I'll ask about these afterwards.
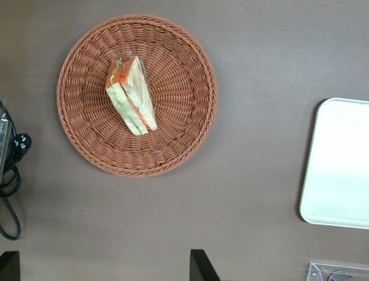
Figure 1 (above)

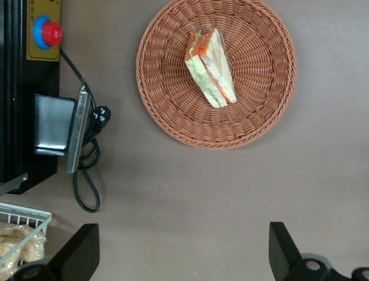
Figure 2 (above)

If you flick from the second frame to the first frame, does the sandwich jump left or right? left
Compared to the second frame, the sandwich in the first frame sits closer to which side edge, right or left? left
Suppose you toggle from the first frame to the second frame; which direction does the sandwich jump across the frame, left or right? right
